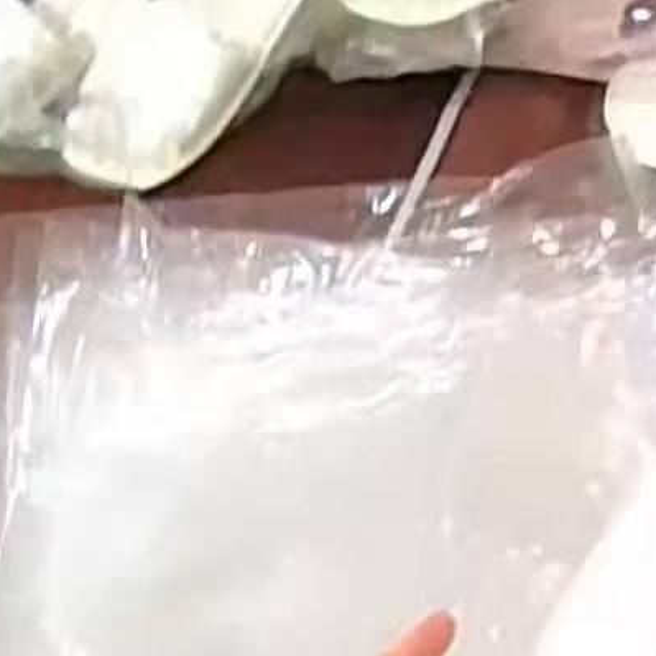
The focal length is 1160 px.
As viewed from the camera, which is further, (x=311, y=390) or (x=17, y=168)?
(x=17, y=168)

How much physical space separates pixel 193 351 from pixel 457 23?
32.2cm

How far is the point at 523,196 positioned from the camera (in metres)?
0.672

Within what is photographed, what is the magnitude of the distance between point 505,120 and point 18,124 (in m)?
0.328

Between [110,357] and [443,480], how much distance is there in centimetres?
17.7

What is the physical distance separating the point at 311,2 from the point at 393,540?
1.395 feet

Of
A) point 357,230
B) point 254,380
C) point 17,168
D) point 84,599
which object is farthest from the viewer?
point 17,168

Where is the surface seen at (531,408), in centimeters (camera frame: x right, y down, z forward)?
(10.2, 4.1, 58.7)

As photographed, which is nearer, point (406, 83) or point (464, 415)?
point (464, 415)

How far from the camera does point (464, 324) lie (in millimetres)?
614

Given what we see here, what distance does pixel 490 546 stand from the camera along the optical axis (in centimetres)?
55.2

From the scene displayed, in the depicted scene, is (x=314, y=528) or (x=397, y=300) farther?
(x=397, y=300)

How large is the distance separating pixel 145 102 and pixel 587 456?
14.88 inches

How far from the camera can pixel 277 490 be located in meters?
0.559

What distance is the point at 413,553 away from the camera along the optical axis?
550 millimetres

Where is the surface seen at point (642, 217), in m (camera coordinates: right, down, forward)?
(0.173, -0.060, 0.665)

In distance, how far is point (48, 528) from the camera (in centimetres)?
55.3

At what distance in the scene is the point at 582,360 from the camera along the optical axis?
599mm

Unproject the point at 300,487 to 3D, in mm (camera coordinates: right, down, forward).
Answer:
(-14, 78, 560)

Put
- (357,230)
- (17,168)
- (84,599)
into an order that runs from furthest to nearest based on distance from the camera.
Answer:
(17,168) > (357,230) > (84,599)

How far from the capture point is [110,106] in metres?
0.771

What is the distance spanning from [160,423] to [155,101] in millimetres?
276

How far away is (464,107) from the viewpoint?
0.827 meters
